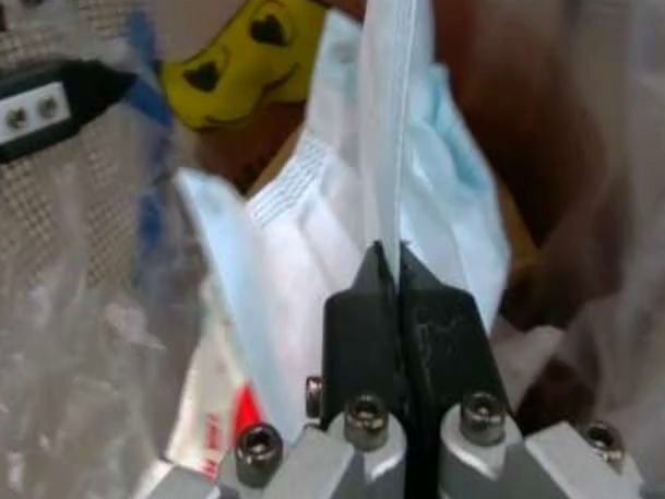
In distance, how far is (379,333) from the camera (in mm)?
112

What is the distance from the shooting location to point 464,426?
0.289 ft

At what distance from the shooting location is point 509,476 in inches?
3.18

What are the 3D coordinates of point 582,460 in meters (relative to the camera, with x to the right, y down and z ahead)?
(0.036, 0.022, 0.074)

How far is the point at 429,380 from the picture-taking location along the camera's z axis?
0.098 meters

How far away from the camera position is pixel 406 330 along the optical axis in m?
0.112

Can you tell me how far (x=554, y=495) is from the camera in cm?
7.1

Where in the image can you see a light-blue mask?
[412,162]

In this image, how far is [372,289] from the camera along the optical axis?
12.3cm

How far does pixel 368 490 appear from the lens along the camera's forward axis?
0.275ft

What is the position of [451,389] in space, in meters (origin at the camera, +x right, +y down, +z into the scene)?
(0.022, 0.019, 0.097)
